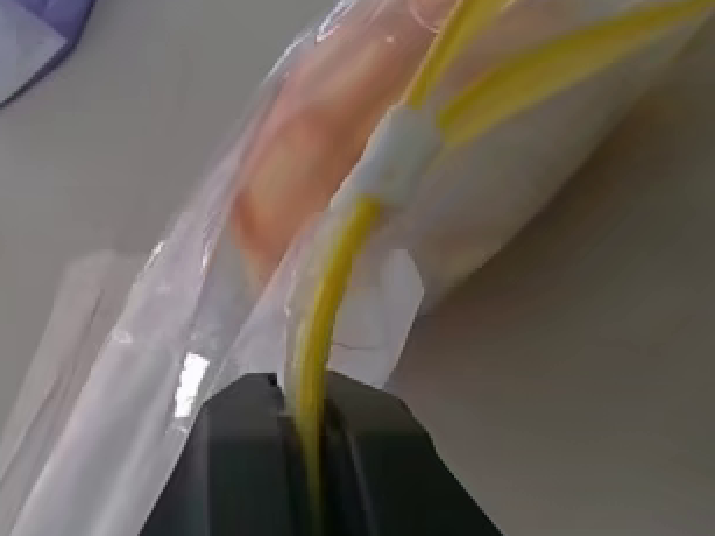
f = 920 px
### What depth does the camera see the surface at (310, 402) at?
8.3 cm.

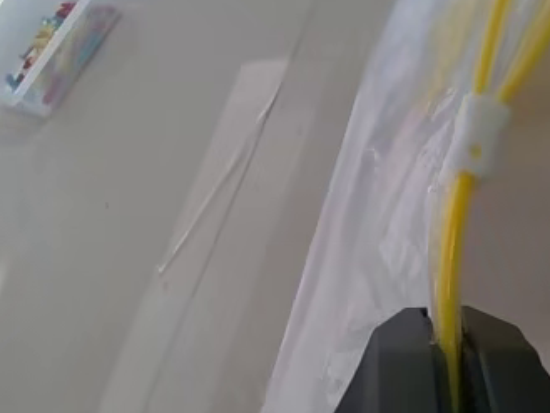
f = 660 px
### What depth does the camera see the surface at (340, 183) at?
23.7 cm.

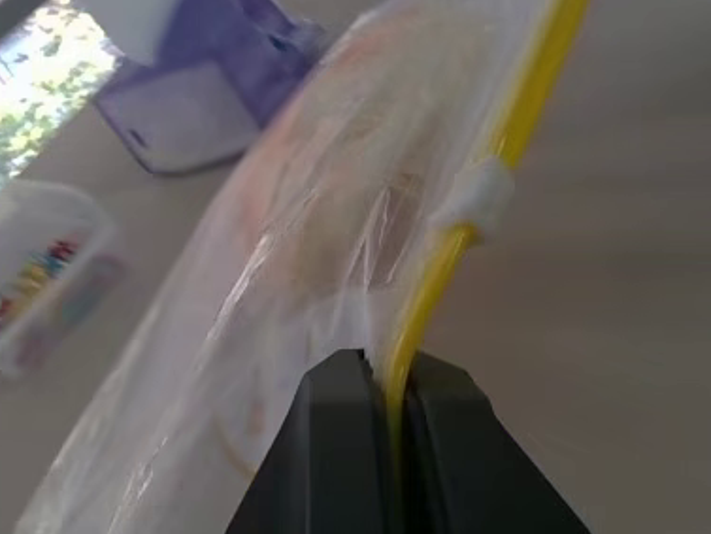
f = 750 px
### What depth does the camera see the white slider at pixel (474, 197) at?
8.7 cm.

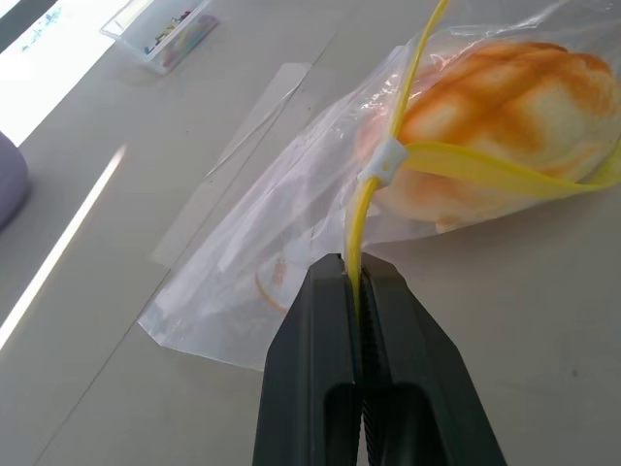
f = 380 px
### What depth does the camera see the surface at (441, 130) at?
12.4 cm.

